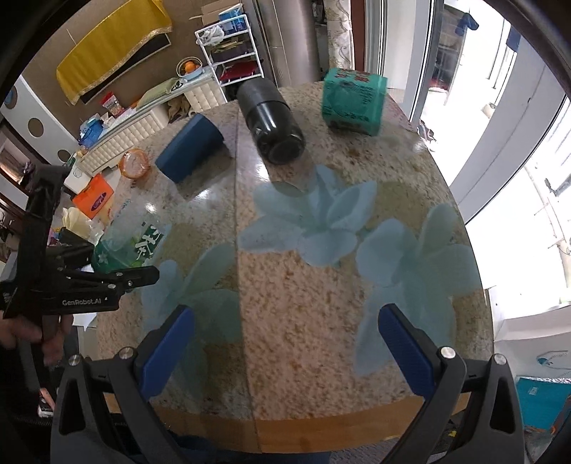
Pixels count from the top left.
does the round stone table at (321, 286) sit further than 0.5 meters away from the lens Answer: No.
How much distance separates the camera from the teal box at (353, 102)? [meters] Answer: 0.253
How far back from the lens is the spot at (354, 176)? [meters] Answer: 0.294
Which lies at the greater depth: the orange-lidded jar at (134, 164) or the spot at (279, 89)? Answer: spot at (279, 89)
Answer this for the image: the spot at (360, 247) closer to the camera than the spot at (260, 171)? Answer: Yes.
What depth does the camera see the spot at (443, 256) at? [meters] Answer: 0.232
